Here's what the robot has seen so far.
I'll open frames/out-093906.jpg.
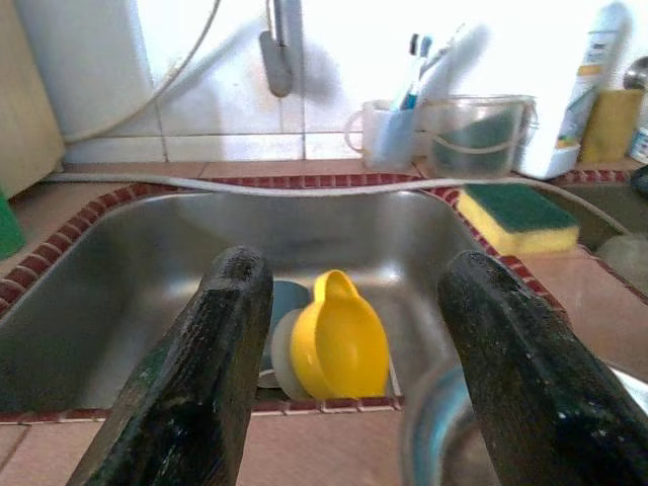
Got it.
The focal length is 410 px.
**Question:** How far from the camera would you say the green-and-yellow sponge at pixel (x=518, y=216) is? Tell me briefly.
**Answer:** About 359 mm.

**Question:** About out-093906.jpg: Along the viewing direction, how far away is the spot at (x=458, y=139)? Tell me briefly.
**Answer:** The spot at (x=458, y=139) sits about 451 mm away.

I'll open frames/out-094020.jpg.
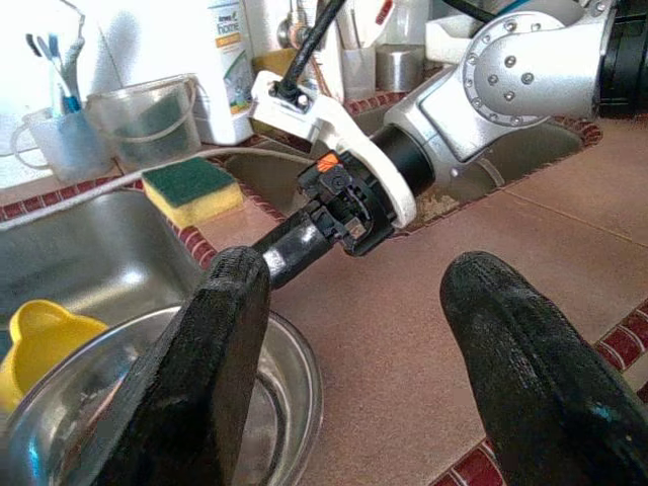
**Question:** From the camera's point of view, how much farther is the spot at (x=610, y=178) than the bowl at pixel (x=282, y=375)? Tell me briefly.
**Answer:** by 152 mm

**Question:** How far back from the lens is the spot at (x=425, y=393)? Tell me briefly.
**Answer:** Depth: 210 mm.

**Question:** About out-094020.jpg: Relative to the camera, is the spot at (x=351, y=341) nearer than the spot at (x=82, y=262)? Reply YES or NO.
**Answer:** YES

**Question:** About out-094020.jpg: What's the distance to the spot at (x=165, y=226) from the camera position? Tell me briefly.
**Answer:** That's 416 mm.

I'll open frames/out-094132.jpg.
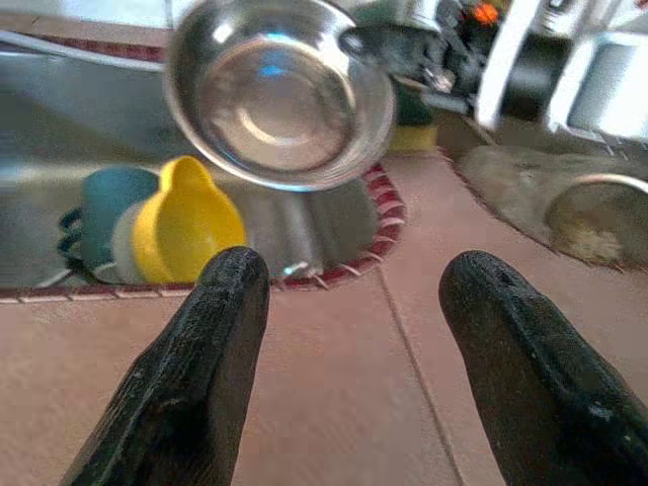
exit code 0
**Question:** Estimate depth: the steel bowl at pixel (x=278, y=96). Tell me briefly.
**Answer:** About 284 mm from the camera.

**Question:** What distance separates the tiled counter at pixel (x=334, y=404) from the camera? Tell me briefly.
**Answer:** I'd say 172 mm.

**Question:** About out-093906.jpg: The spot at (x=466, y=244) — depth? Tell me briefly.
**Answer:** It's 408 mm away.

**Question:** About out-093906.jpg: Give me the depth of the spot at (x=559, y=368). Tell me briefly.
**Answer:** It's 61 mm away.

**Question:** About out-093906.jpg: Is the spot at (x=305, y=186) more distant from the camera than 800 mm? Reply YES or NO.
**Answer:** NO

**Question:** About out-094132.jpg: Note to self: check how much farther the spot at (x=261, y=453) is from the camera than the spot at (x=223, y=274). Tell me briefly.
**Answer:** My estimate is 67 mm.

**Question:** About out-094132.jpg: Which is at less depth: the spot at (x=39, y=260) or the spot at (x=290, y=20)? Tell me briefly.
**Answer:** Pretty sure it's the spot at (x=290, y=20).

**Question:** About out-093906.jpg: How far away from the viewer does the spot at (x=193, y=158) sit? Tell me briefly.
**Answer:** Looks like 557 mm.

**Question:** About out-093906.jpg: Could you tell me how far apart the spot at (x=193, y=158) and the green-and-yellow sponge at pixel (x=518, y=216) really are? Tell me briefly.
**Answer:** ~414 mm

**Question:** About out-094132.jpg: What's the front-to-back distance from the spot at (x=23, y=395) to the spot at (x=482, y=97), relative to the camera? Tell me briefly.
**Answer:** Close to 77 mm.

